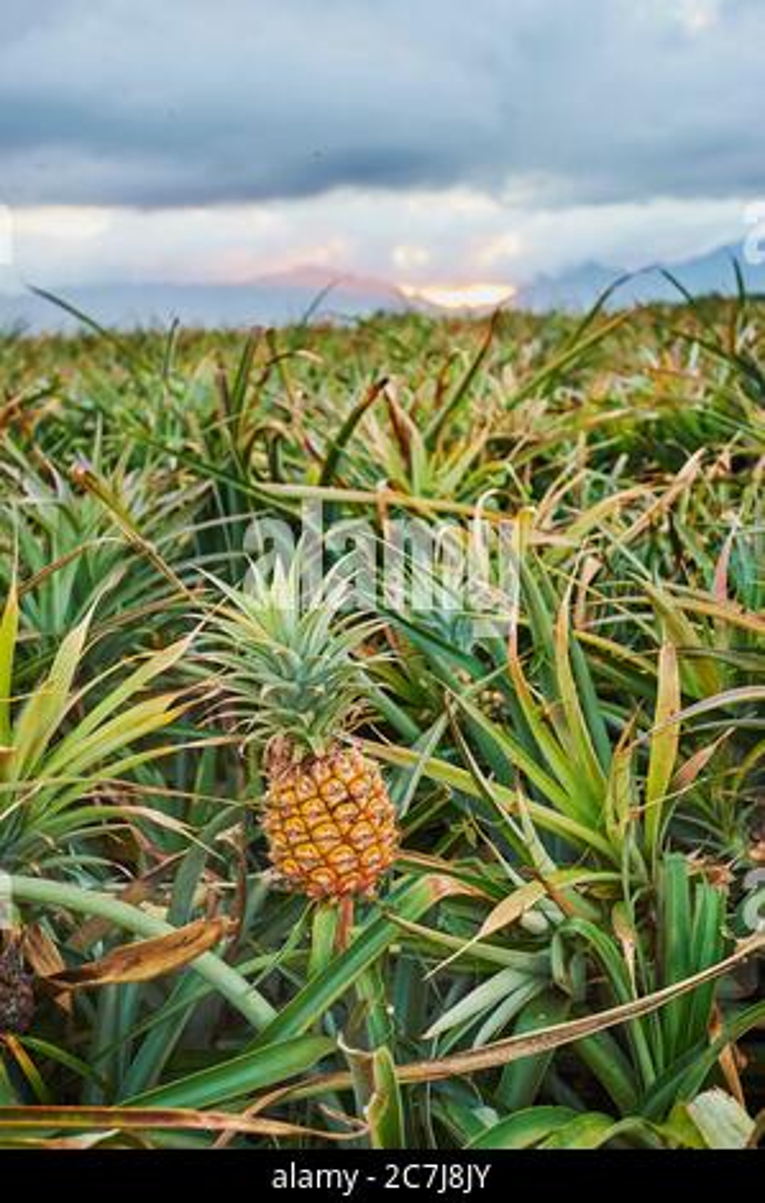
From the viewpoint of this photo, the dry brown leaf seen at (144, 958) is 2.00 meters away.
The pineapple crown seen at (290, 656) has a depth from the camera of 1.97 meters.
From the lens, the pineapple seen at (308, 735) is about 2.01 meters away.
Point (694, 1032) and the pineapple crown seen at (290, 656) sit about 0.51 meters from each other.
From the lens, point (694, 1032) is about 2.10 meters away.
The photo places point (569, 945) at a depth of 2.14 meters.
